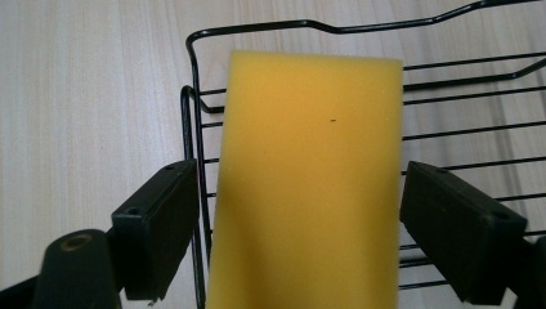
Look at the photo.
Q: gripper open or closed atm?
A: The gripper is open.
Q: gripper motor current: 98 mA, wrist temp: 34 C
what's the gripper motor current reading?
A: The gripper motor current is 98 mA.
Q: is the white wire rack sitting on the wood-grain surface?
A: Yes, but the rack is black.
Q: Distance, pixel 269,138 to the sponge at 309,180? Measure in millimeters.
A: 22
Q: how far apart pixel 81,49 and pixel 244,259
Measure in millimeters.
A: 179
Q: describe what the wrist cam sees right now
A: A yellow-orange foam block sits in the middle of the view, with a black wire rack around and beneath it. The rack is on a pale wood-grain surface. Black gripper fingers show at the left and right edges.
